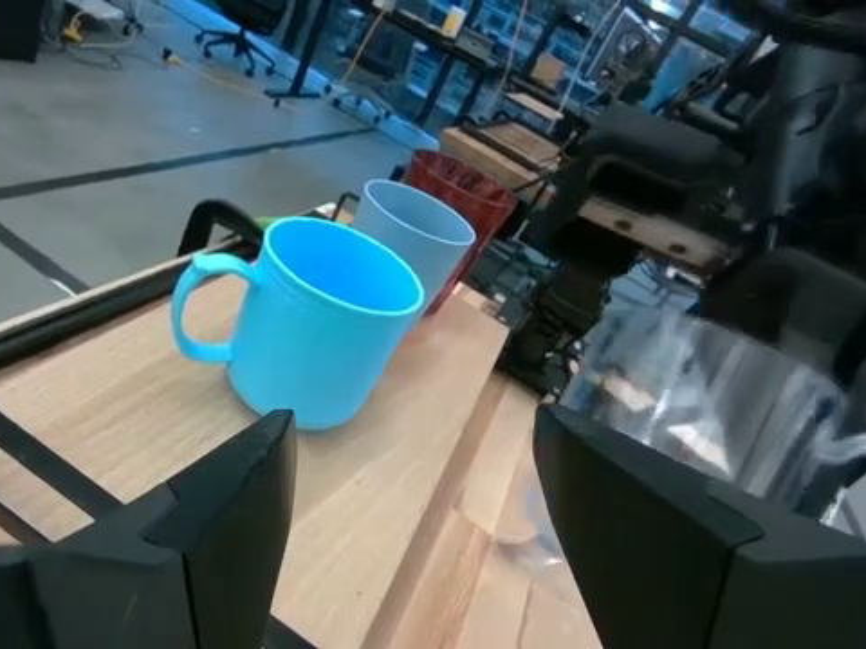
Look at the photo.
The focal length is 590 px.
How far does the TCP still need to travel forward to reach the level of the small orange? No small orange in view, so I can't say.
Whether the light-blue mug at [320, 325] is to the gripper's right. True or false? false
